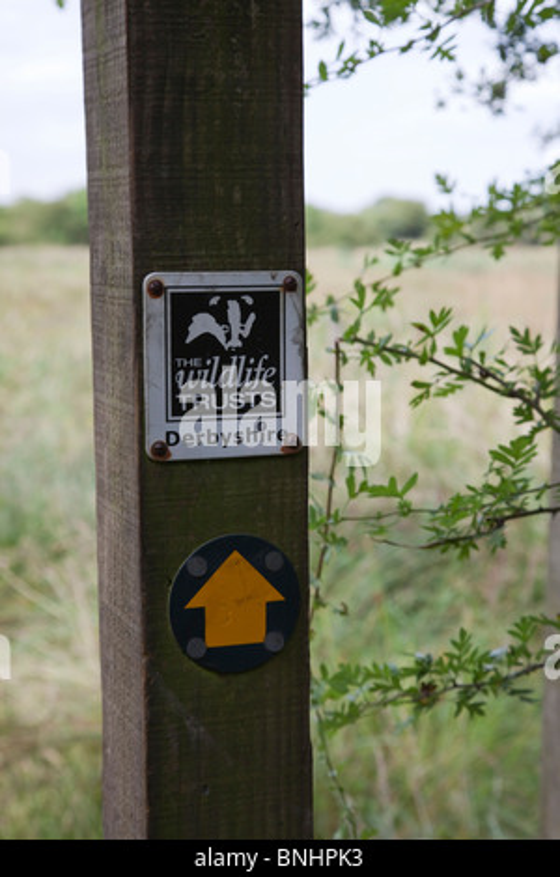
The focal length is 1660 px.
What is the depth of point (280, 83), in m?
0.916
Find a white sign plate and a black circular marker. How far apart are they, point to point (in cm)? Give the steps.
White sign plate: pixel (223, 364), depth ~ 90.8 cm
Black circular marker: pixel (234, 603), depth ~ 92.6 cm
Difference across the image ~ 13.2 cm
Depth difference = 92.6 - 90.8 = 1.8 cm
Distance = sqrt(difference across the image**2 + depth difference**2) = sqrt(13.2**2 + 1.8**2) = 13.3 cm
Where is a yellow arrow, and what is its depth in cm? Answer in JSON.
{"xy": [236, 603], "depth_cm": 92.6}
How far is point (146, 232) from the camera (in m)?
0.894
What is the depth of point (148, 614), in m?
0.912
